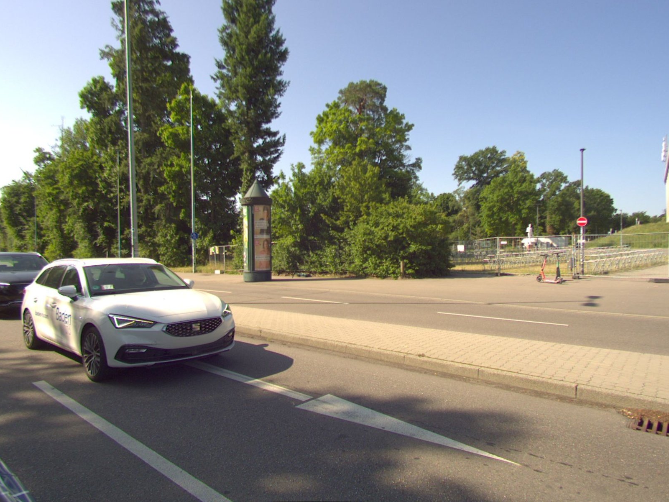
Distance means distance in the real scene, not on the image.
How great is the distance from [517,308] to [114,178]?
42.4 meters

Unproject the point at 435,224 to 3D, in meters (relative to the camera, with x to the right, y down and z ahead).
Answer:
(5.33, -1.37, 22.42)

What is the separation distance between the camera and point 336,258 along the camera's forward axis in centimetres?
2466

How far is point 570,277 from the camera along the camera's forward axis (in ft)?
67.1

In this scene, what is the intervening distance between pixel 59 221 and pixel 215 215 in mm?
37084

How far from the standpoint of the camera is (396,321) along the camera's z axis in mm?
9583

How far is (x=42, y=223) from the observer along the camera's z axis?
6427 centimetres

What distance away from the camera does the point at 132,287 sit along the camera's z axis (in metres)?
6.59

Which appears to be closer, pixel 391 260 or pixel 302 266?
pixel 391 260

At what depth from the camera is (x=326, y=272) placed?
979 inches

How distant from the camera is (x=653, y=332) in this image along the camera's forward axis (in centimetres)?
830

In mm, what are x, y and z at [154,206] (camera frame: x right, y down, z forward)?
(-17817, -4317, 40540)

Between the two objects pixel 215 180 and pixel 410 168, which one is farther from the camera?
pixel 410 168

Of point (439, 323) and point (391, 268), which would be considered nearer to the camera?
point (439, 323)

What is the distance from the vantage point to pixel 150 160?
37561mm

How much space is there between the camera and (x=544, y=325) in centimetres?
919

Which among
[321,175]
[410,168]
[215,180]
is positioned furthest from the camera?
[410,168]

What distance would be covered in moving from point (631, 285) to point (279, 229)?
19.1 meters

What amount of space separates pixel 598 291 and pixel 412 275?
321 inches

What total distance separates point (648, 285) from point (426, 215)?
963 cm

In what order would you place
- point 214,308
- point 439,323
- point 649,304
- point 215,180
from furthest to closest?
1. point 215,180
2. point 649,304
3. point 439,323
4. point 214,308

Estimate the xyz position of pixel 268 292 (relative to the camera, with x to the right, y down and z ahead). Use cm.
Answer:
(-275, 168, 1729)

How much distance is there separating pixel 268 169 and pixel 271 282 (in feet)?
46.4
